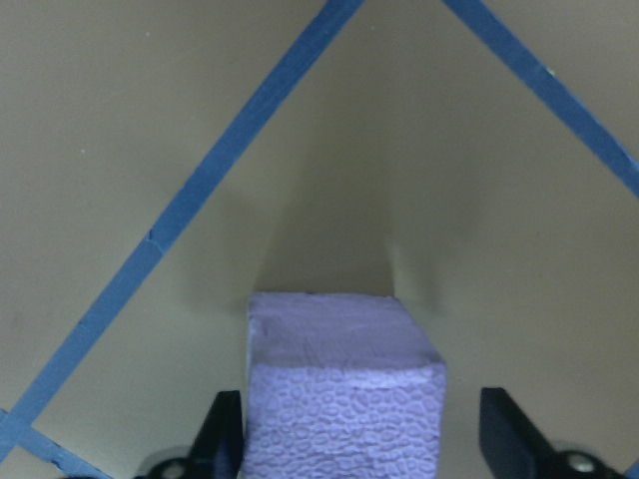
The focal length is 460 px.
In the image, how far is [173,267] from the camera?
7.02 inches

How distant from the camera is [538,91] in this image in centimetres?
17.8

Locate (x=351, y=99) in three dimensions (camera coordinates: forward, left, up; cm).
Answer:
(17.2, -1.0, 5.1)

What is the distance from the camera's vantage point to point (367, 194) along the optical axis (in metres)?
0.180

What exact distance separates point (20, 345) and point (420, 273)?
6.31 inches

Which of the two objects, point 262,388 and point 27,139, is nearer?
point 262,388

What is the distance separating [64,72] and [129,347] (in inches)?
4.14

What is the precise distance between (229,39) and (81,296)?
0.112m

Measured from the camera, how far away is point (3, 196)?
0.551 ft

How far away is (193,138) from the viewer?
0.170 m

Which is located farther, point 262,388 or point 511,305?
point 511,305

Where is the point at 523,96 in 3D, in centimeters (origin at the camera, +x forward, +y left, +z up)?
(17.8, -7.6, 5.4)

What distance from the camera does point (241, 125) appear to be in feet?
0.560

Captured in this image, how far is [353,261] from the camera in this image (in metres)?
0.184

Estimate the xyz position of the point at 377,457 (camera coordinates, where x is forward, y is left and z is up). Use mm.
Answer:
(137, -16, -66)

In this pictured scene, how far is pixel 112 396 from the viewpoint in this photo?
0.186m

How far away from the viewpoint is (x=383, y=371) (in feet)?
0.439

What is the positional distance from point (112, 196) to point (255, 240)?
5.5 cm

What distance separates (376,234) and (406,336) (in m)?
0.045

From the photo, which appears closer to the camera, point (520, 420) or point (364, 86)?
point (520, 420)

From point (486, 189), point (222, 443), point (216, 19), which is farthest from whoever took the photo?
point (486, 189)

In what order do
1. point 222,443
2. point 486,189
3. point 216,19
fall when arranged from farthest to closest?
point 486,189 > point 216,19 > point 222,443

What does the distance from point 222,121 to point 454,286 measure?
113 millimetres
